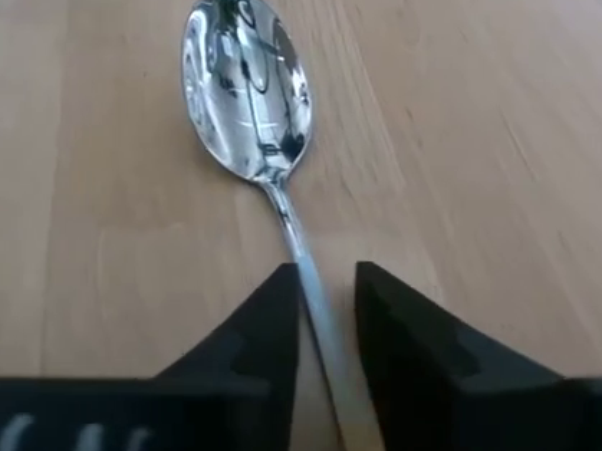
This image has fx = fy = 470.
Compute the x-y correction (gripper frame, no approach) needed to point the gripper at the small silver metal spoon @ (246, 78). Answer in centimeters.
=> left: 1.8 cm and up: 4.4 cm
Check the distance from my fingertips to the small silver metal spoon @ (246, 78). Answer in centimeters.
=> about 5.2 cm
